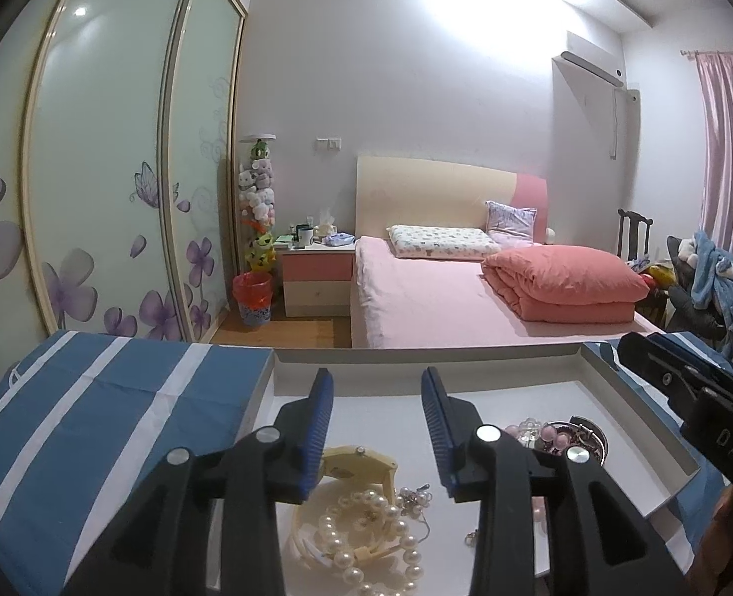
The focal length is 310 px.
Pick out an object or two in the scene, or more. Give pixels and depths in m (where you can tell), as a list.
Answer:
- shallow white tray [643,428]
- nightstand [319,281]: 1.855 m
- cream wristwatch [364,463]: 0.153 m
- white pearl strand [373,550]
- small earring [471,538]
- blue-and-white striped cloth [104,391]

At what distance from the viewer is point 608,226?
7.125 ft

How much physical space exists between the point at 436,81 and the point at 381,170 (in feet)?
2.63

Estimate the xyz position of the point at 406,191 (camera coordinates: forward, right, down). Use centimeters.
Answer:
(196.5, 26.4, -71.2)

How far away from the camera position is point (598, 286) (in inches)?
37.84

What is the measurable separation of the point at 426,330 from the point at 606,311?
81.1cm

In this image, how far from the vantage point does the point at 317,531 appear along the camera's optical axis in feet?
0.40

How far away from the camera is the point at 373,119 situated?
5.990 feet

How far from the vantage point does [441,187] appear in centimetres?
196.1

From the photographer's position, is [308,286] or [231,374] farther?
[308,286]

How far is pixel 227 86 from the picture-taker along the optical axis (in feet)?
5.04

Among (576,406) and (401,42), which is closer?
(576,406)

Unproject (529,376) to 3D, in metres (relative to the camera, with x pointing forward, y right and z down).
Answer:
(0.269, 0.162, 0.078)

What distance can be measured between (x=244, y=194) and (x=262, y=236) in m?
0.30

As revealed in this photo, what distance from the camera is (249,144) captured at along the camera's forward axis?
1.75m

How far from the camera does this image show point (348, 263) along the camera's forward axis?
5.964 feet

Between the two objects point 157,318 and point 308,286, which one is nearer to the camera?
point 157,318

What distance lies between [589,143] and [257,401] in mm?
2981
